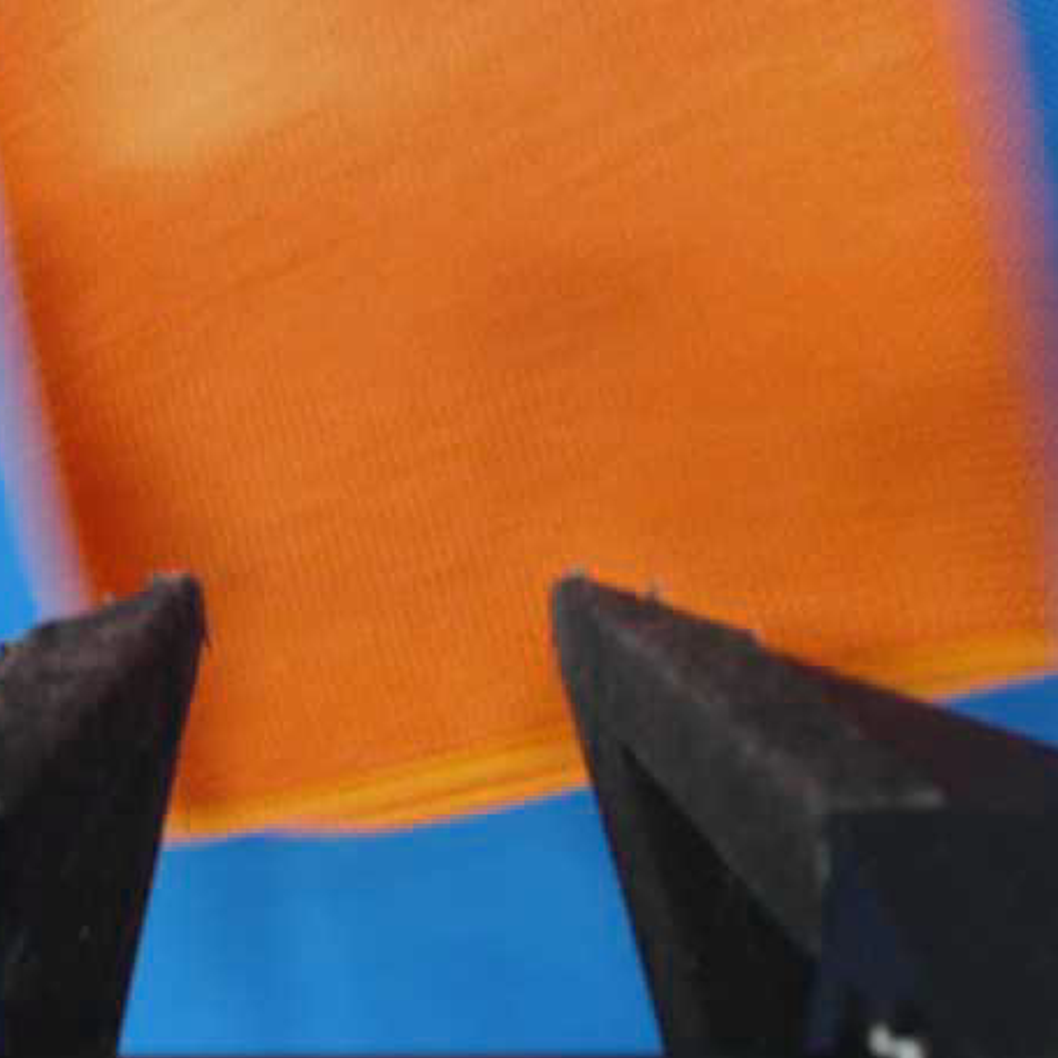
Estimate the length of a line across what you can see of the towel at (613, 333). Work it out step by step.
Real size ≈ 14.9 cm
Opposite edges: (28, 411), (1038, 277)
Apparent size = √((1038 − 28)² + (411 − 277)²) = 1019 px
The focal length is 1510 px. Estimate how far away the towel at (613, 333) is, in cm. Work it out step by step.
Depth = focal length × real size / apparent size = 1510 × 14.9 / 1019 = 22.1 cm
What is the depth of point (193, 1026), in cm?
23.2
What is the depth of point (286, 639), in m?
0.23
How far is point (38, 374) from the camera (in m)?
0.24
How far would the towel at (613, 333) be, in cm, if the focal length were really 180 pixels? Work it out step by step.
Depth = focal length × real size / apparent size = 180 × 14.9 / 1019 = 2.6 cm
